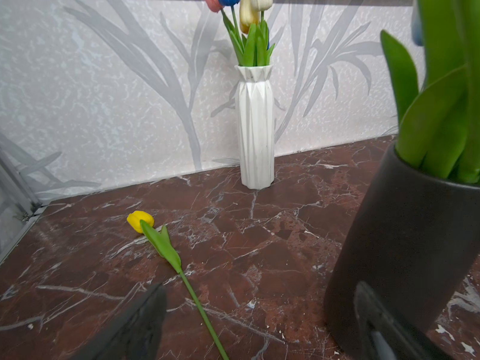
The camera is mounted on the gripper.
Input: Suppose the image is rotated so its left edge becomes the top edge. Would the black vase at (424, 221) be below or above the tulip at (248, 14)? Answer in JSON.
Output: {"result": "below"}
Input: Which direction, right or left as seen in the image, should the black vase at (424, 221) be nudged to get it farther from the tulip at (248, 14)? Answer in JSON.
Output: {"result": "right"}
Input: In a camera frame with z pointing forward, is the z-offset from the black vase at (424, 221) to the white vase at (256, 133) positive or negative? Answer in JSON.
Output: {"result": "positive"}
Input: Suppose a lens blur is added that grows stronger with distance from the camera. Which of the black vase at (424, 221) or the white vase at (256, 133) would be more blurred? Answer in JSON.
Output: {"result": "the white vase"}
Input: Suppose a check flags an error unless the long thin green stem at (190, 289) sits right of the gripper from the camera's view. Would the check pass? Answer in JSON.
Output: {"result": "no"}
